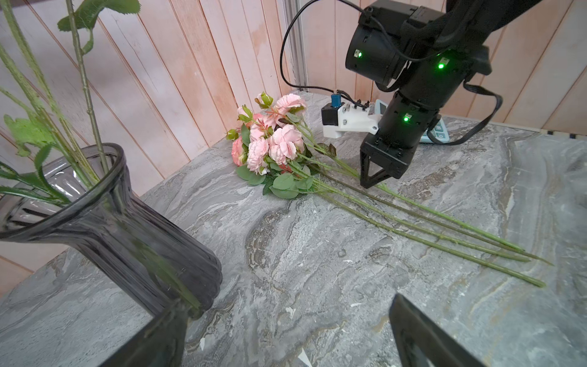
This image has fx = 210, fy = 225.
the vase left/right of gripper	left
